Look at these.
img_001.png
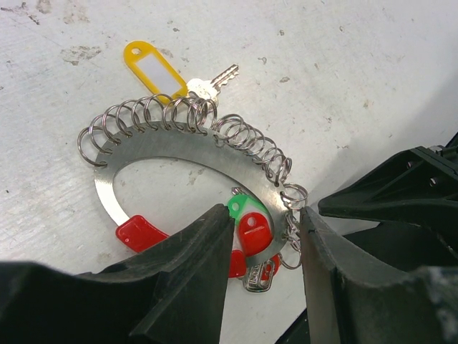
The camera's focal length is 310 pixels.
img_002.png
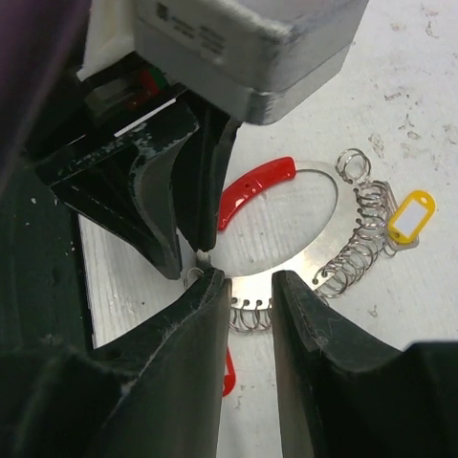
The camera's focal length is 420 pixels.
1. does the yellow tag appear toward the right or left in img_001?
Left.
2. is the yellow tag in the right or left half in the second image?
Right.
